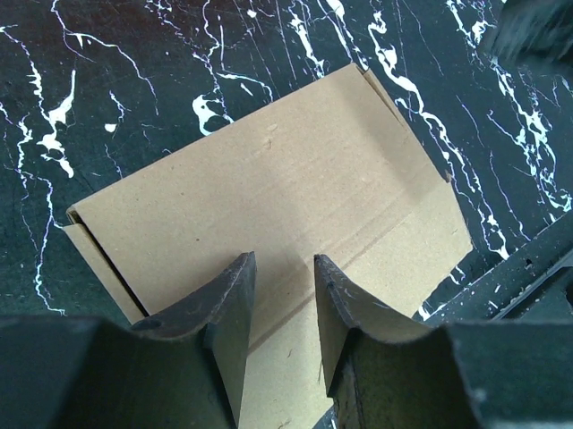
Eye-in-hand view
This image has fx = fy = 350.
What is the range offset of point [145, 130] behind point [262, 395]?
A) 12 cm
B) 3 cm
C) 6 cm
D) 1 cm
C) 6 cm

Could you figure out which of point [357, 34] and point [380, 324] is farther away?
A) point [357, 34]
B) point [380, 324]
A) point [357, 34]

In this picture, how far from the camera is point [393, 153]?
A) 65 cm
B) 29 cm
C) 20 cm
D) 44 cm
C) 20 cm

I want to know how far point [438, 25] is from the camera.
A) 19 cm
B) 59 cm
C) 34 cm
C) 34 cm

